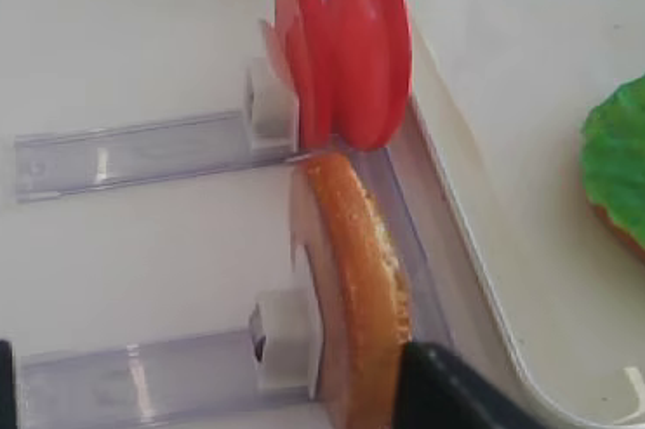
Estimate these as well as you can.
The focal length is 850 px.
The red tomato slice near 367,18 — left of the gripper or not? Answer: No.
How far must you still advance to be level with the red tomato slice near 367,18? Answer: Projected onto the approach axis, the distance from the fingertips to the red tomato slice near 367,18 comes to 229mm.
